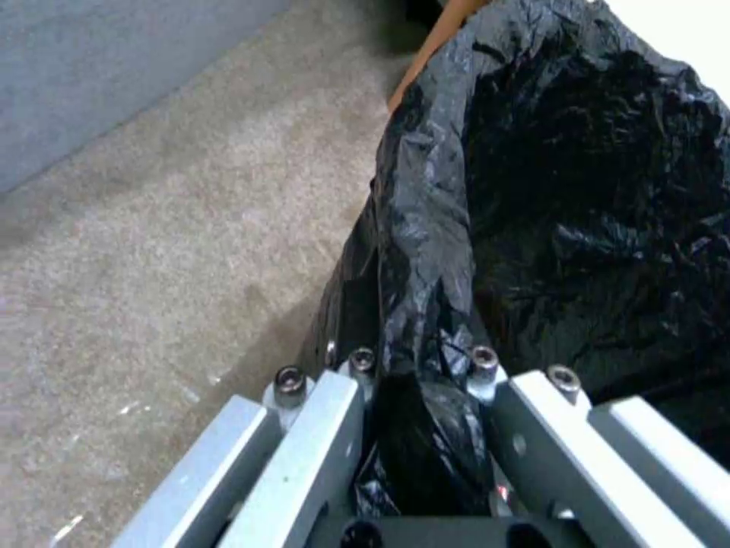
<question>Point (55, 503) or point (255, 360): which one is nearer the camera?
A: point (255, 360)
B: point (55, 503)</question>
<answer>B</answer>
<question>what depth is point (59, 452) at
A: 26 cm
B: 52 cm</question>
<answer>A</answer>
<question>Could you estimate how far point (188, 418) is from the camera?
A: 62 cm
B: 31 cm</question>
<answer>B</answer>
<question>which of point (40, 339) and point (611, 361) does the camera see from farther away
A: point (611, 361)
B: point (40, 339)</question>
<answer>B</answer>
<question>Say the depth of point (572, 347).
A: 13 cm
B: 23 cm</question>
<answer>B</answer>
